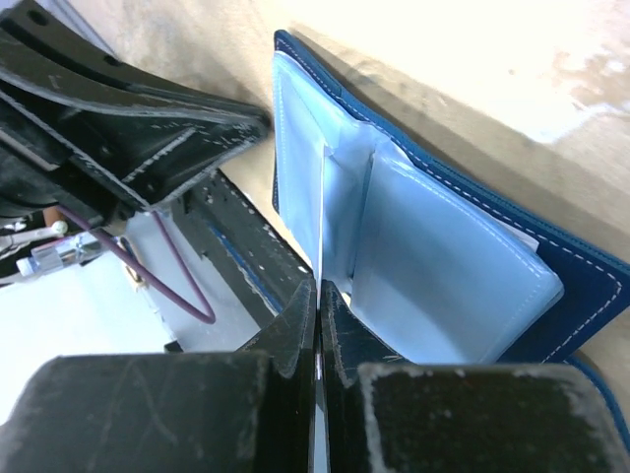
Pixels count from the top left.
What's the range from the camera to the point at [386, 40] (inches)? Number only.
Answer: 5.2
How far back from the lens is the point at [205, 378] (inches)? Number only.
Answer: 1.3
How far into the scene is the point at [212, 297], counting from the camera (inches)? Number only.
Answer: 16.1
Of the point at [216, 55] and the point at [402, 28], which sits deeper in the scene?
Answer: point at [216, 55]
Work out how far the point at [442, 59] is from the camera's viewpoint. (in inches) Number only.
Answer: 4.7
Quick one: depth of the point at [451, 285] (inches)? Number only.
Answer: 5.3
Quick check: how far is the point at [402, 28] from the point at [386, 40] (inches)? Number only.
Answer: 0.3
